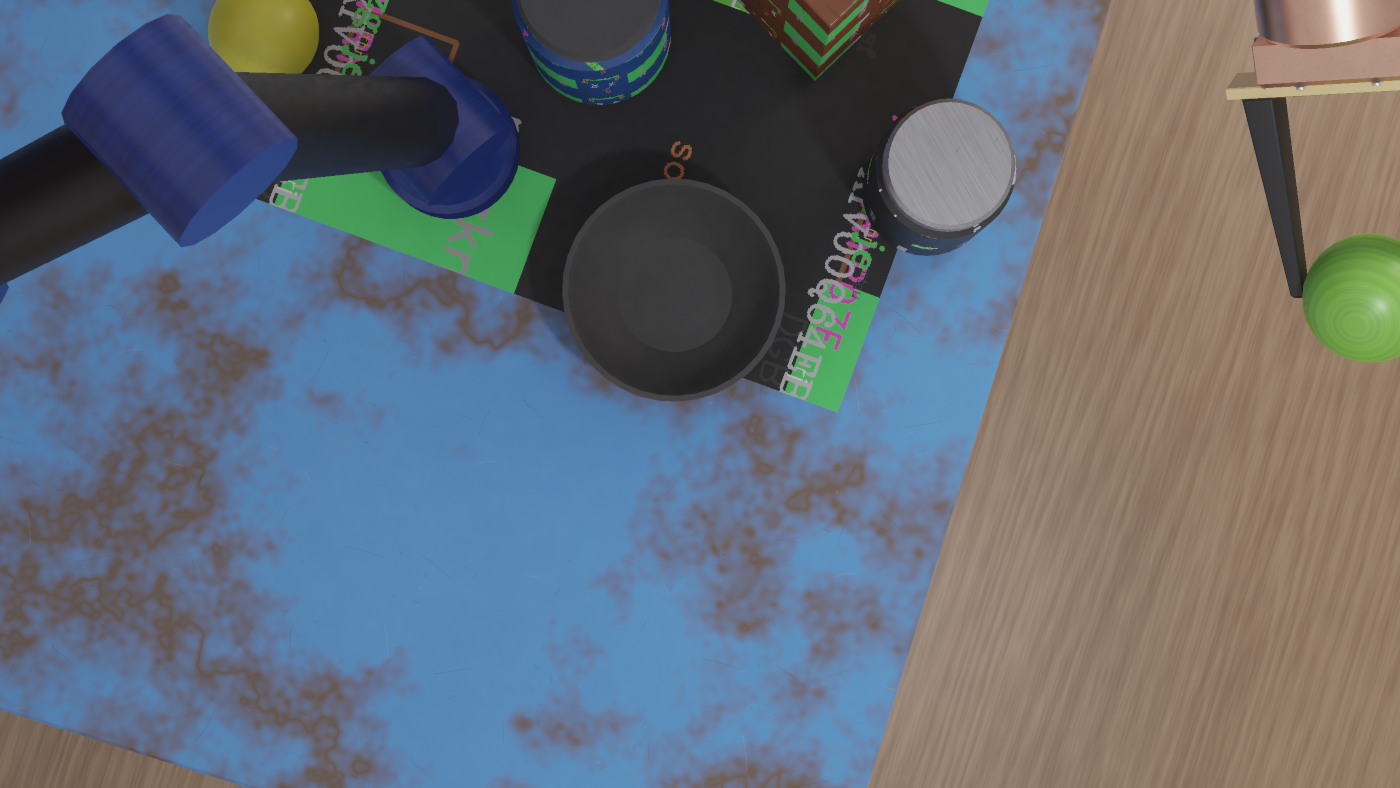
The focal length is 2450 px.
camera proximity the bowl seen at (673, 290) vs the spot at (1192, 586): The bowl seen at (673, 290)
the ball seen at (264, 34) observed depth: 1.24 meters
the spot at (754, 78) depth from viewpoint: 1.29 meters
